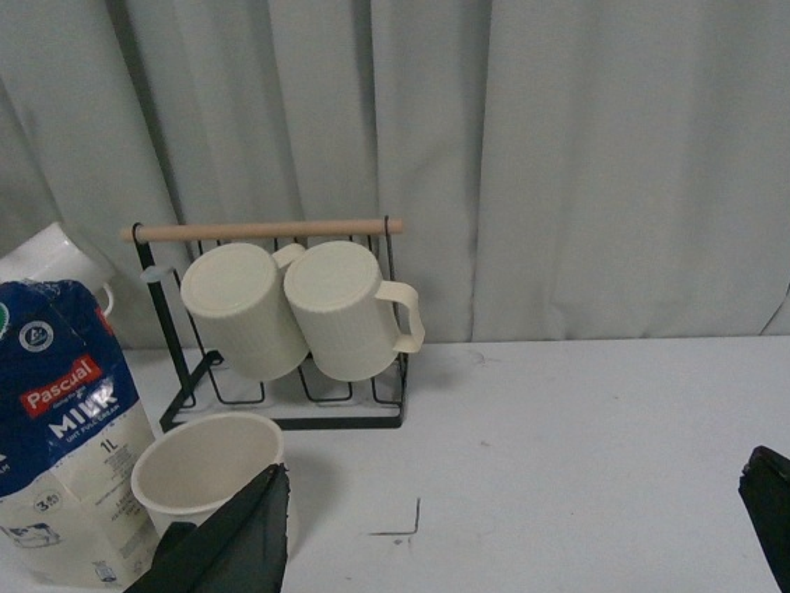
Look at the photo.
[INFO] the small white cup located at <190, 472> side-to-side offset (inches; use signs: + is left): 7.7
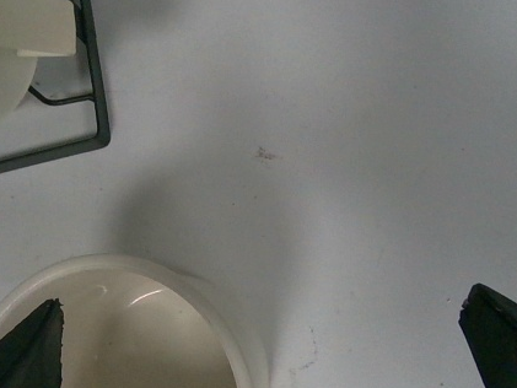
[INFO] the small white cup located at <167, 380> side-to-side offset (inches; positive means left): 1.0
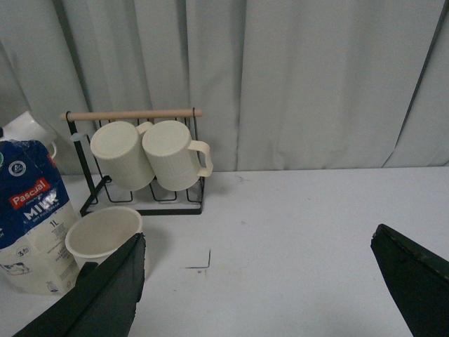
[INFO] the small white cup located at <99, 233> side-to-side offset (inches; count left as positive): 7.6
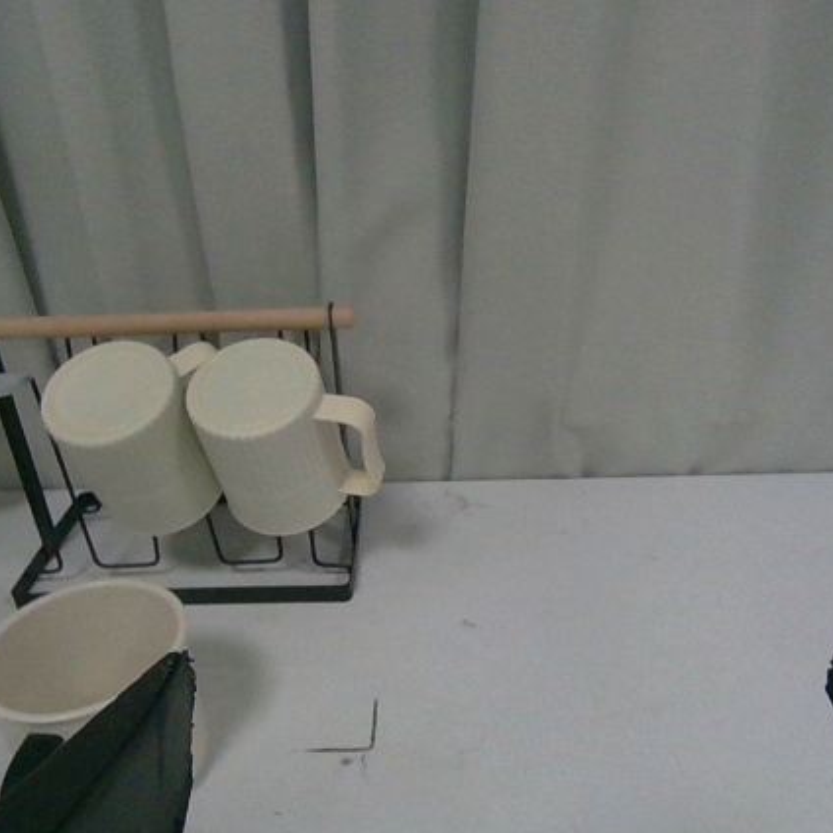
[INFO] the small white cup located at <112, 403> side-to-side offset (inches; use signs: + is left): 6.8
